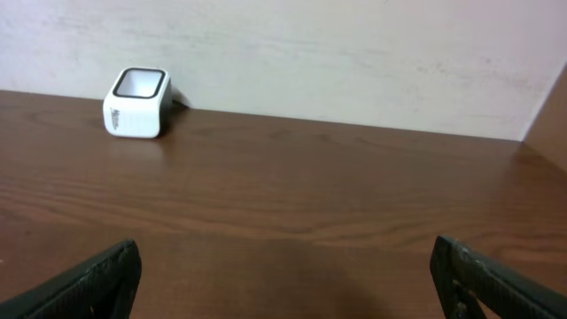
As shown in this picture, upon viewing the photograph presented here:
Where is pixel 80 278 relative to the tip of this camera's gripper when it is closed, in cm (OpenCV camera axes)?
(-4.9, -0.6, -2.5)

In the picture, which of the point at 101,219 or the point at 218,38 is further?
the point at 218,38

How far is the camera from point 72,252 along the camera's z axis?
27.8 centimetres

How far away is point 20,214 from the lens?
0.312 meters

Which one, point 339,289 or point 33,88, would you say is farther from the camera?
point 33,88

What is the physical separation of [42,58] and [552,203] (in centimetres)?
93.5

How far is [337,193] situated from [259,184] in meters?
0.111

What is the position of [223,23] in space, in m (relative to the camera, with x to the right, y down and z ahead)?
(-0.105, -0.248, 0.526)

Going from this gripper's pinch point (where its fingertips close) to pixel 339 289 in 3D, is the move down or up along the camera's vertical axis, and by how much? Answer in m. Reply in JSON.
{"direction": "down", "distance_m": 0.091}

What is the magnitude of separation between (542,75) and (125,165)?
30.73 inches

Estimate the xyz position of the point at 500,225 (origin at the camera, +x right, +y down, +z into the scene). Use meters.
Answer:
(0.292, 0.090, 0.380)

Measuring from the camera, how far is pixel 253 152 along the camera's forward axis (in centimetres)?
47.7

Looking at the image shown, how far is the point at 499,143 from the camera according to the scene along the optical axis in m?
0.620

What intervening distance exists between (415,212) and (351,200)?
0.284 ft

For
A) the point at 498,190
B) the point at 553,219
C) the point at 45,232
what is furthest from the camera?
the point at 498,190

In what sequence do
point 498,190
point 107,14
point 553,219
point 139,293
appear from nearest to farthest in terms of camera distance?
point 139,293
point 553,219
point 498,190
point 107,14

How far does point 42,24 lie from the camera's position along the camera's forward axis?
52.9 centimetres

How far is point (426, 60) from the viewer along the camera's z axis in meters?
0.555

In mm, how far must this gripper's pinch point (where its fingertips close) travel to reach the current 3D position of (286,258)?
216

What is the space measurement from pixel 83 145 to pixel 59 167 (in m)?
0.061

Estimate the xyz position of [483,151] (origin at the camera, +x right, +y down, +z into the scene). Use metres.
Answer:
(0.409, -0.013, 0.575)

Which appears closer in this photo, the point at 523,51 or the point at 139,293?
the point at 139,293

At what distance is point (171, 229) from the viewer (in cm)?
31.8

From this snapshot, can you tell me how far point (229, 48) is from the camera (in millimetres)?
547

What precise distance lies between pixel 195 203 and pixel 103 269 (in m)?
0.287

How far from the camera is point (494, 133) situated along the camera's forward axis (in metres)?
0.631

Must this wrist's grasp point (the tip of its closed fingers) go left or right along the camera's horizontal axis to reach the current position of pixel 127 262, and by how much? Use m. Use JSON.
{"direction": "left", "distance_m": 0.048}
